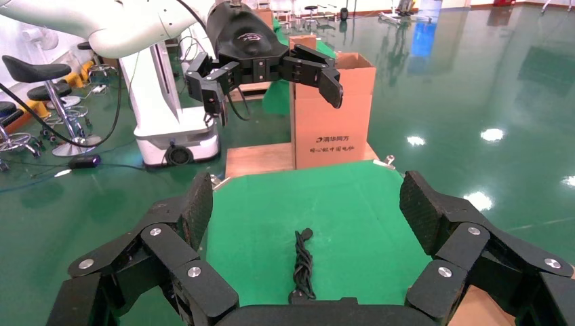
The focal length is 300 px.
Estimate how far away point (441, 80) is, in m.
3.182
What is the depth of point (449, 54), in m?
3.925
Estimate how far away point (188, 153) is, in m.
2.309
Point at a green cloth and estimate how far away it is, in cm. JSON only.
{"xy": [338, 200], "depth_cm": 85.3}
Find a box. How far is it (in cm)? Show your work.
Position in the image: (328, 128)
Edge pixels: (291, 111), (369, 111)
Size in pixels = 369 - 291 = 78 px
Physical size ≈ 42.0 cm
Depth = focal length * physical size / size in pixels = 300 * 42.0 / 78 = 161.5 cm
